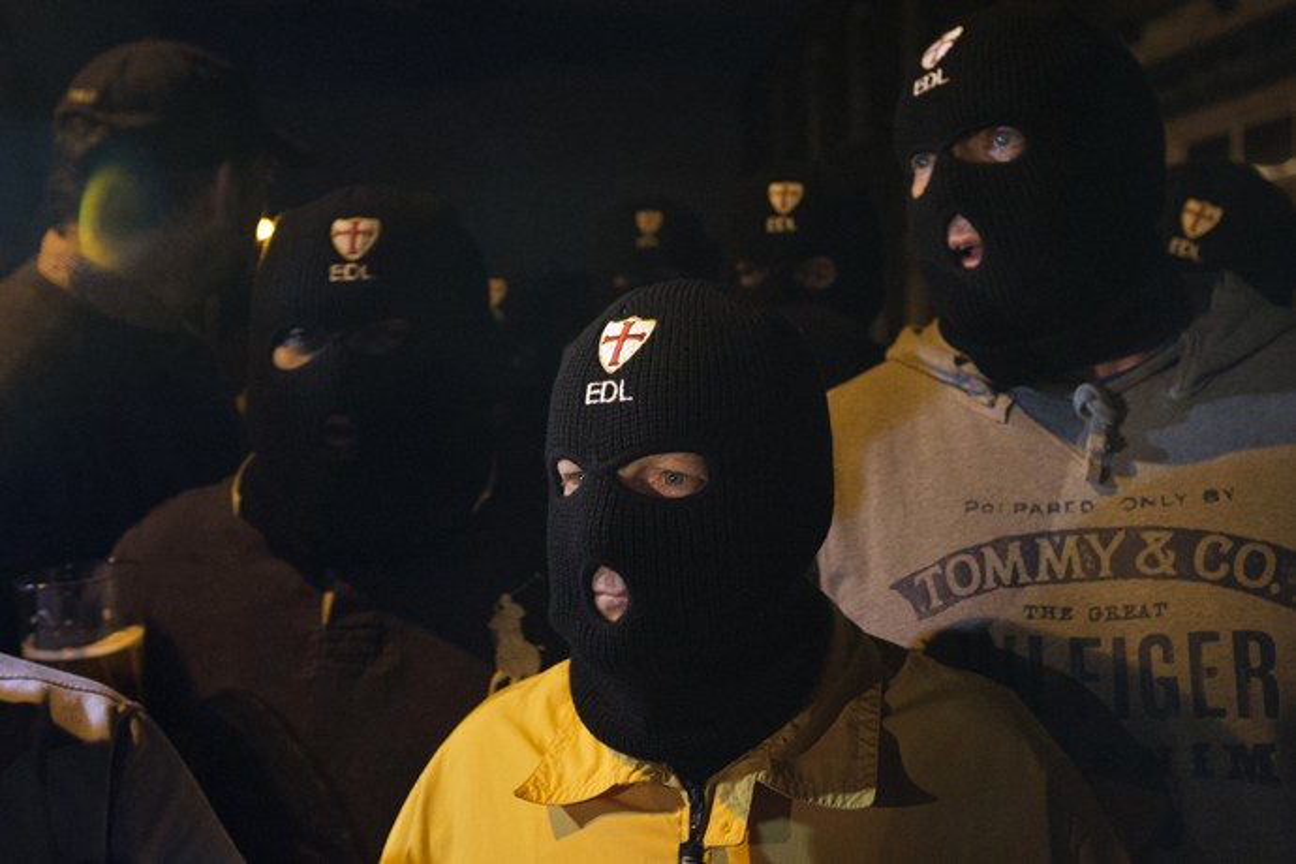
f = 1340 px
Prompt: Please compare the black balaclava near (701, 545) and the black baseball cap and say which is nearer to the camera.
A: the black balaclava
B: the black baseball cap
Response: A

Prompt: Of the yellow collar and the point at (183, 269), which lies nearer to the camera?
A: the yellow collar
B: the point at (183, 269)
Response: A

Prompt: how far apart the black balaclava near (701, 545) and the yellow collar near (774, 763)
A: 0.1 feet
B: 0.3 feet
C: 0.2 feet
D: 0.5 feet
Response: D

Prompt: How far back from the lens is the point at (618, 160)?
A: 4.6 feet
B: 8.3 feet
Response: A

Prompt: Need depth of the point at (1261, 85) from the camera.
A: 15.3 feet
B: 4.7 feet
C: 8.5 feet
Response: B

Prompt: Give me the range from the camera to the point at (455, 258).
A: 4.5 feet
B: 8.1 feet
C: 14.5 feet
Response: A

